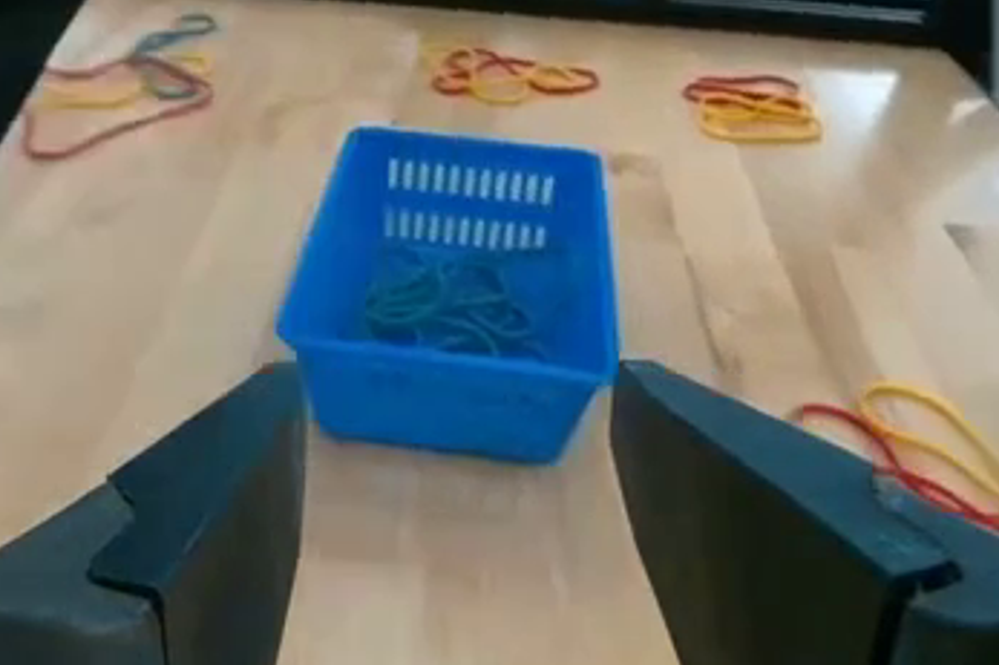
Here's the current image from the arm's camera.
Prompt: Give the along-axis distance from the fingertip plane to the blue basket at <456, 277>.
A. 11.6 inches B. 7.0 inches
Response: A

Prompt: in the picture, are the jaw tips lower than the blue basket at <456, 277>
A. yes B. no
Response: A

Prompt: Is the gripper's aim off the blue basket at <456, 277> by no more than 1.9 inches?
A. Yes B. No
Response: B

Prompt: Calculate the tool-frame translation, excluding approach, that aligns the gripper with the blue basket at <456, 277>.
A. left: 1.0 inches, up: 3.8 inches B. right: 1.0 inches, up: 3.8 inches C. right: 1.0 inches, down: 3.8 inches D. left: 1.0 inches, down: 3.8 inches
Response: C

